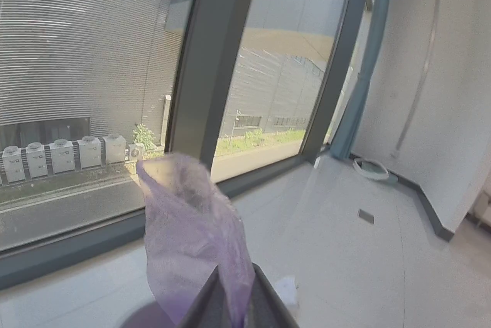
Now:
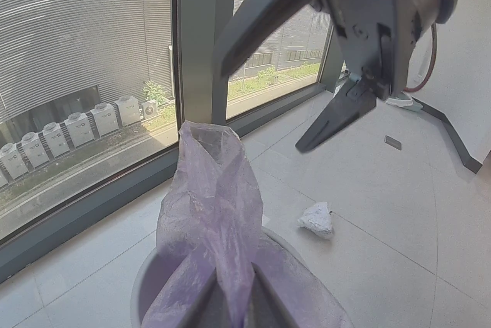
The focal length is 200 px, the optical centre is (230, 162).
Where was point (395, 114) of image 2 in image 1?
[370, 187]
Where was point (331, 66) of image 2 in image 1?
[314, 138]
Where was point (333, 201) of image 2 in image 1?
[301, 275]
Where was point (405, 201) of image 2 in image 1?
[372, 274]
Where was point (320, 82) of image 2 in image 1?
[302, 153]
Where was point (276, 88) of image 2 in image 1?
[261, 150]
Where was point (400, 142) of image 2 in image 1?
[373, 216]
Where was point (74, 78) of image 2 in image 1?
[69, 106]
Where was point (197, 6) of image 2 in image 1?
[201, 67]
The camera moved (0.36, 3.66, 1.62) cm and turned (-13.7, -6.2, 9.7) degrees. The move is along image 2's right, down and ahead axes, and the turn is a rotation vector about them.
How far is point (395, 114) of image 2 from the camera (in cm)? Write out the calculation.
In image 1: (370, 187)
Lens distortion: too large to triangulate
Estimated depth ≈ 146.1 cm
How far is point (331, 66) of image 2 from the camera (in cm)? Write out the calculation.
In image 1: (314, 138)
Lens distortion: too large to triangulate
Estimated depth ≈ 149.5 cm
